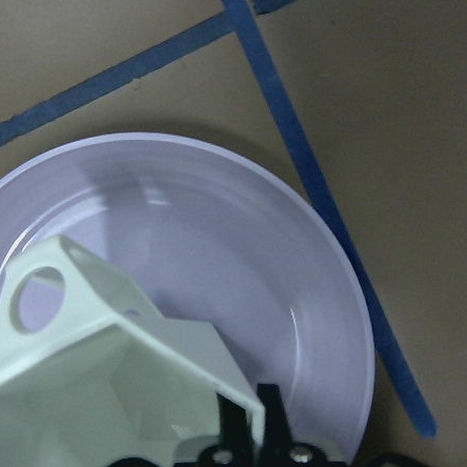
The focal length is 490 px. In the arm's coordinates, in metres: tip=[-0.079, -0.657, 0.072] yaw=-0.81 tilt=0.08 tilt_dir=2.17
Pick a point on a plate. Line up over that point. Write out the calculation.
Plate: pixel (226, 248)
Where the gripper would land: (254, 343)
Gap right in the picture ≈ -0.012 m
Gap up in the picture ≈ 0.045 m
Picture right, in the arm's axes = (cos(yaw), sin(yaw)) = (cos(-0.81), sin(-0.81)) = (0.689, -0.724)
Picture up, in the arm's axes = (-sin(yaw), cos(yaw)) = (0.724, 0.689)
Move = gap right × picture right + gap up × picture up = -0.012 × (0.689, -0.724) + 0.045 × (0.724, 0.689) = (0.024, 0.040) m
Goal = tip + move = (-0.079, -0.657) + (0.024, 0.040) = (-0.055, -0.617) m
Distance to move = √(0.024² + 0.040²) = 0.047 m
Lined up already (within 0.02 m)? 0.047 ≥ 0.02, so no
